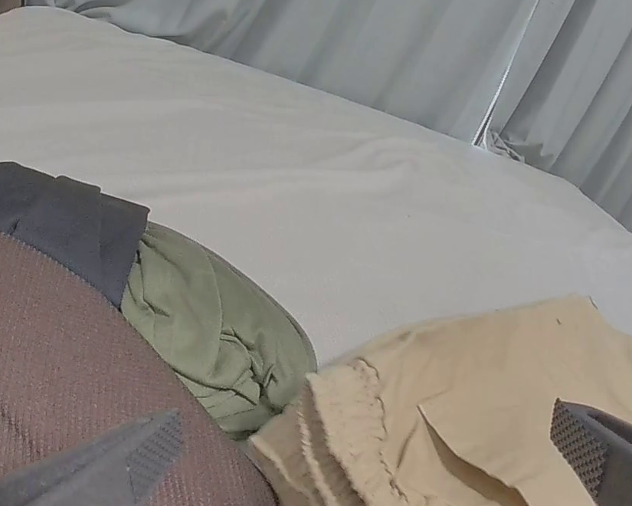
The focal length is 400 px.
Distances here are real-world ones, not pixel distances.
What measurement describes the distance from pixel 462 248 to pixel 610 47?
1.318 metres

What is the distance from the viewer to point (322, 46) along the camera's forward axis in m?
1.043

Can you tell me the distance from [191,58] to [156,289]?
2.704ft

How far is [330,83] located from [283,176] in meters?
0.765

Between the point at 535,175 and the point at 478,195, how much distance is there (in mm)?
694

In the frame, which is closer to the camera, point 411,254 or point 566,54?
point 411,254

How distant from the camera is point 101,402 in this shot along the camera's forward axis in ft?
0.492

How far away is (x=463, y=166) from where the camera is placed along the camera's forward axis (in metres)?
0.907

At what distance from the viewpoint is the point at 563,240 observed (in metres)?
0.704

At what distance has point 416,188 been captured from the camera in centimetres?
61.8

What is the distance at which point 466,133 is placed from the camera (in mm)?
1286

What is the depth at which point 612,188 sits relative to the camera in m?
1.532

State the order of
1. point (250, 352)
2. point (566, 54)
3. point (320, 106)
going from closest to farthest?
point (250, 352) → point (320, 106) → point (566, 54)

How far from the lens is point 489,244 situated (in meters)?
0.534

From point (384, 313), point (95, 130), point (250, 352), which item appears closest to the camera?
point (250, 352)

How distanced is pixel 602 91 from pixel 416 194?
1.309m

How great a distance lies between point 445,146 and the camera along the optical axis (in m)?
1.042

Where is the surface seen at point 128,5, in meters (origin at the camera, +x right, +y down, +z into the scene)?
(-0.497, -0.616, 0.860)

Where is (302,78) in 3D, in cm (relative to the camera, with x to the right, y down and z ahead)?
(-4.5, -50.5, 109.1)

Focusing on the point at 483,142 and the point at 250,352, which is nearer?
the point at 250,352

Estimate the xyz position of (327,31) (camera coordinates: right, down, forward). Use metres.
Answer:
(0.023, -0.621, 1.018)

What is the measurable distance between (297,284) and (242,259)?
4.9cm

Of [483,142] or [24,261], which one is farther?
[483,142]
